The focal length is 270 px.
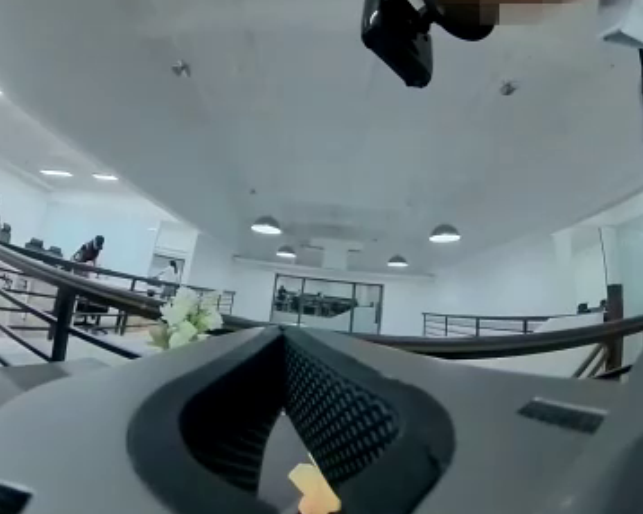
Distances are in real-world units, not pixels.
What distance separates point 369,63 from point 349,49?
28.3 centimetres

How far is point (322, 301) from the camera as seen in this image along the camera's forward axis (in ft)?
23.47

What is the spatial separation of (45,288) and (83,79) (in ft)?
7.67

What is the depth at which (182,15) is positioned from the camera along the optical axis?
1.72 meters

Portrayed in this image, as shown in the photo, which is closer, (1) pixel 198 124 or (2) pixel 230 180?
(1) pixel 198 124

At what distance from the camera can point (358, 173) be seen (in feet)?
14.78

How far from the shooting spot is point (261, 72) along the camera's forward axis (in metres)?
2.53

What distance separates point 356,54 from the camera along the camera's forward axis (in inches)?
89.99

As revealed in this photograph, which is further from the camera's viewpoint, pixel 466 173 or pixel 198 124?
pixel 466 173

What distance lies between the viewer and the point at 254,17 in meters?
1.84

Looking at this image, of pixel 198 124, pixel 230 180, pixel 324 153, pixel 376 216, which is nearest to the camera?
pixel 198 124

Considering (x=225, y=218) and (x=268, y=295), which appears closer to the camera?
(x=225, y=218)

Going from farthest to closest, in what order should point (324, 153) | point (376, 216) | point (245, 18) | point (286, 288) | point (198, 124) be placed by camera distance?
point (286, 288) → point (376, 216) → point (324, 153) → point (198, 124) → point (245, 18)

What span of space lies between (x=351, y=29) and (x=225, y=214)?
433.9 cm

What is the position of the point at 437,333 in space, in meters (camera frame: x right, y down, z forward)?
(2.708, 1.847, 6.379)

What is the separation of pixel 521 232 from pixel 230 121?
473.4 cm

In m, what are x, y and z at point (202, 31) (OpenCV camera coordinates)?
(-1.168, -2.225, 1.934)

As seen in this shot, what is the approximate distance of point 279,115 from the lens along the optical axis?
3.24 m

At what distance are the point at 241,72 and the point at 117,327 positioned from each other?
12.630ft

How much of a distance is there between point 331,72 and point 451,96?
57.94 inches

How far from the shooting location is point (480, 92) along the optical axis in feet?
8.56

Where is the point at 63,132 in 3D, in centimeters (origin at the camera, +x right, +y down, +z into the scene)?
(-250.1, -108.7, 174.0)

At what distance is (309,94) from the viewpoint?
2862mm
